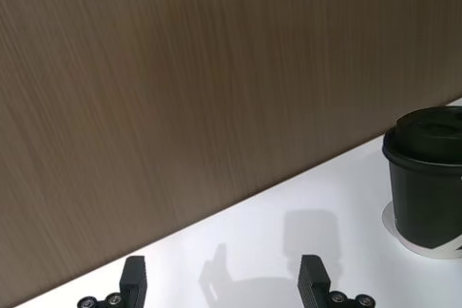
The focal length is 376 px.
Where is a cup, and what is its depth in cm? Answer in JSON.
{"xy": [447, 190], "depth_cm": 26.0}
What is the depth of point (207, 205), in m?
0.43
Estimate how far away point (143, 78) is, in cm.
34.0
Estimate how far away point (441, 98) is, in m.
0.54
